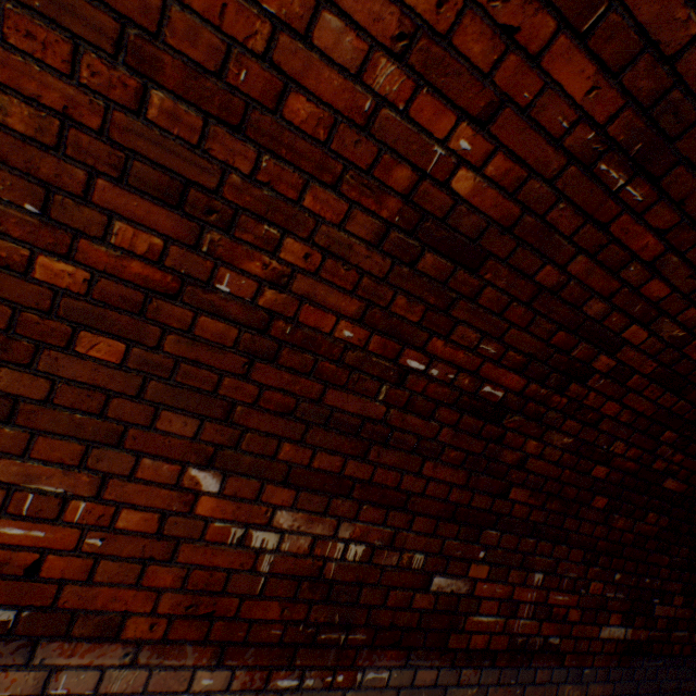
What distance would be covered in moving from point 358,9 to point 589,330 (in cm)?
151

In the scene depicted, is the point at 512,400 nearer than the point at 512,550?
Yes

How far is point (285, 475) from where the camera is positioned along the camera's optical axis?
1.45 meters

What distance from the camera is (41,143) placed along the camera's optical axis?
3.05ft

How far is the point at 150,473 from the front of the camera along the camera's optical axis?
4.14 ft

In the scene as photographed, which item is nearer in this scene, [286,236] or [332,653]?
[286,236]

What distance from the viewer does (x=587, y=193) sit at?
3.94ft

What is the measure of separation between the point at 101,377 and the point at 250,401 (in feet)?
1.63

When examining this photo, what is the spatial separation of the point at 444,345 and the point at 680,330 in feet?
3.89

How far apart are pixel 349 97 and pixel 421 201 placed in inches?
14.8

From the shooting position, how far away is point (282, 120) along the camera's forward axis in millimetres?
993

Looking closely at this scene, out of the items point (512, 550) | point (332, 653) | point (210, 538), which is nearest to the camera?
point (210, 538)

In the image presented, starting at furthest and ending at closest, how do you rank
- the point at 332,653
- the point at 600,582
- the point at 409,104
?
the point at 600,582, the point at 332,653, the point at 409,104

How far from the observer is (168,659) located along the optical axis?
1310 millimetres

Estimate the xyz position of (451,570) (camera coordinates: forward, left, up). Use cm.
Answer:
(184, -55, -118)

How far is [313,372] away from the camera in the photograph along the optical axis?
139cm

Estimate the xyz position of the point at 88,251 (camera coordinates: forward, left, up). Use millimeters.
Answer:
(1057, 788, 292)

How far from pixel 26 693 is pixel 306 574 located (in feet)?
3.15

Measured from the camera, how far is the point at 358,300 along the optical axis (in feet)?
4.33

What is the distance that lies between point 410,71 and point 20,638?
2116mm

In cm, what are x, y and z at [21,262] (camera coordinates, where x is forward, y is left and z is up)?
(102, 96, 25)

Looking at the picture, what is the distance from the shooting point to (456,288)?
1375 mm

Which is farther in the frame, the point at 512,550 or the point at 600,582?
the point at 600,582
